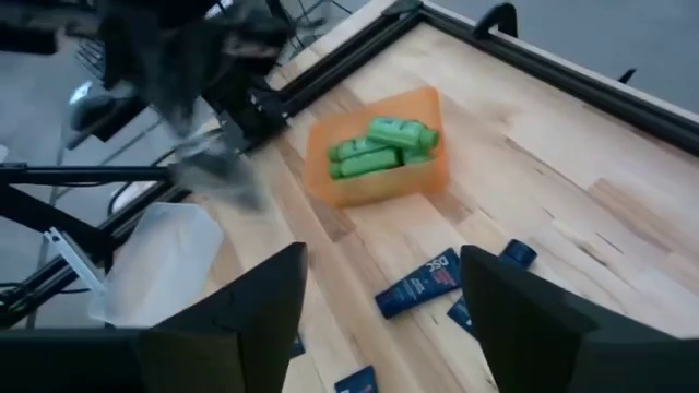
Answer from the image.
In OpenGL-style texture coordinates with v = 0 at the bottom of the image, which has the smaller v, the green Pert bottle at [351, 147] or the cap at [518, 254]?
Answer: the cap
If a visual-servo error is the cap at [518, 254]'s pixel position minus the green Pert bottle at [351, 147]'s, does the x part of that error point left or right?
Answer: right
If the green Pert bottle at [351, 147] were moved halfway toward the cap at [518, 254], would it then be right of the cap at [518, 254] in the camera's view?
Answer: no
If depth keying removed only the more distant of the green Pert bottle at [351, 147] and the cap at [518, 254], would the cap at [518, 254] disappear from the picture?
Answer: no
